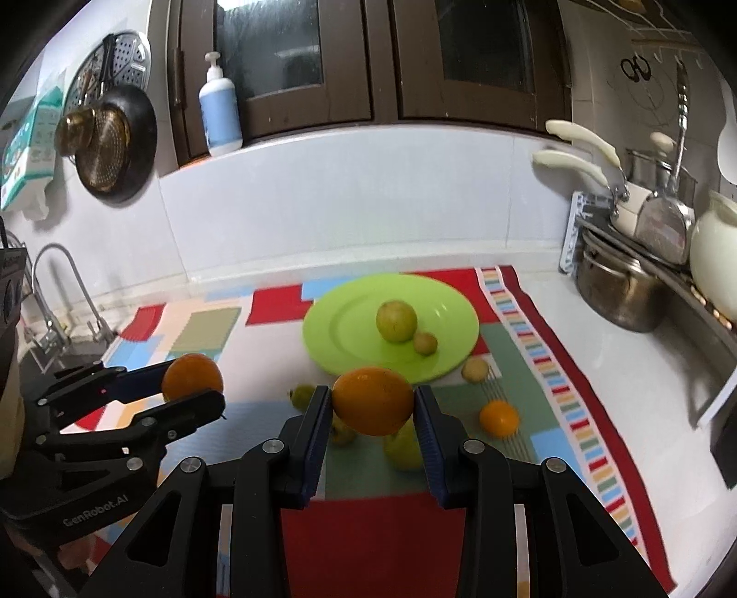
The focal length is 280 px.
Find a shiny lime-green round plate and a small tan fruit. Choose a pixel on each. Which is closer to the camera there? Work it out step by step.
Shiny lime-green round plate: pixel (346, 331), depth ≈ 36.1 cm
Small tan fruit: pixel (475, 369), depth ≈ 27.5 cm
Depths: 27.5 < 36.1
Closer: small tan fruit
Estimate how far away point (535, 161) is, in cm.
34.8
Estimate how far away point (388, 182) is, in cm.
39.0
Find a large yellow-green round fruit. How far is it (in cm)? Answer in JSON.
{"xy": [397, 320], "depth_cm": 31.6}
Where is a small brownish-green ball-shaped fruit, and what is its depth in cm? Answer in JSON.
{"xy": [424, 343], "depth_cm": 30.7}
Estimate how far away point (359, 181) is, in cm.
38.6
